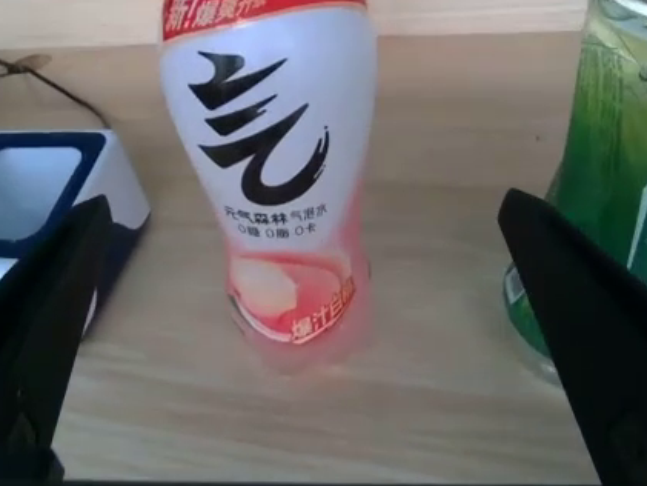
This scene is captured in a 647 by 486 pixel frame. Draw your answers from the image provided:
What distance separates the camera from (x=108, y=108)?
0.423 meters

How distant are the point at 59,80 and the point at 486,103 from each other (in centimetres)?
40.0

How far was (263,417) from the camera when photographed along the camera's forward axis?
8.67 inches

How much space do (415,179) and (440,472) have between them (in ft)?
0.580

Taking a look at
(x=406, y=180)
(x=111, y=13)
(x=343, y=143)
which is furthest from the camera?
(x=111, y=13)

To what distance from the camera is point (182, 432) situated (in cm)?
21.6

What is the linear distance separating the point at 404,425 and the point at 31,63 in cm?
53.9

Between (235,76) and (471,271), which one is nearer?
(235,76)

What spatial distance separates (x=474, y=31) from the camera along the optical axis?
45.6cm

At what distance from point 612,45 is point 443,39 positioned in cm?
33.7

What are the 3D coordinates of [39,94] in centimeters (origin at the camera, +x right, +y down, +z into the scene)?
(-27.8, -14.6, 46.1)

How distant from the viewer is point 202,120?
0.437 feet

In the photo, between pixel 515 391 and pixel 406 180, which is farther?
pixel 406 180

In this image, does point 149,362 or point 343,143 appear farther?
point 149,362

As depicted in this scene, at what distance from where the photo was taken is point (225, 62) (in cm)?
12.0

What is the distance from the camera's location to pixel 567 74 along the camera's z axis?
15.65 inches

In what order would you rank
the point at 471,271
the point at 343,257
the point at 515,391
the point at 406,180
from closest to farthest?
the point at 343,257 → the point at 515,391 → the point at 471,271 → the point at 406,180

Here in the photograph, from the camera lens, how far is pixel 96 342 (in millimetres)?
249

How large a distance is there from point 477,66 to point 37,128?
1.235 feet

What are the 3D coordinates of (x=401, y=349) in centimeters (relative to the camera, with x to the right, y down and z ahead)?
(3.5, 4.9, 24.0)

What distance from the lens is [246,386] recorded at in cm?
23.0

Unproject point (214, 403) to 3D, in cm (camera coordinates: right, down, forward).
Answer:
(-5.0, 7.2, 22.5)

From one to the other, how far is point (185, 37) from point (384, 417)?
0.170m
